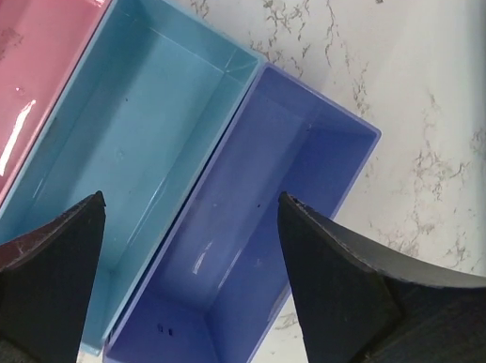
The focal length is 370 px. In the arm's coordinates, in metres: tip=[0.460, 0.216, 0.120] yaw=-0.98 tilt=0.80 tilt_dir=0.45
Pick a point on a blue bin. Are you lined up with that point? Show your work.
Blue bin: pixel (149, 142)
Going straight down, the gripper lands at: (181, 189)
Gap right in the picture ≈ -0.014 m
Gap up in the picture ≈ 0.020 m
Picture right, in the arm's axes = (cos(yaw), sin(yaw)) = (cos(-0.98), sin(-0.98)) = (0.557, -0.830)
Picture up, in the arm's axes = (-sin(yaw), cos(yaw)) = (0.830, 0.557)
Move = gap right × picture right + gap up × picture up = -0.014 × (0.557, -0.830) + 0.020 × (0.830, 0.557) = (0.009, 0.023) m
Goal = tip + move = (0.460, 0.216) + (0.009, 0.023) = (0.469, 0.239) m
Distance to move = √(0.009² + 0.023²) = 0.025 m
Lined up (within 0.02 m)? 0.025 ≥ 0.02, so no
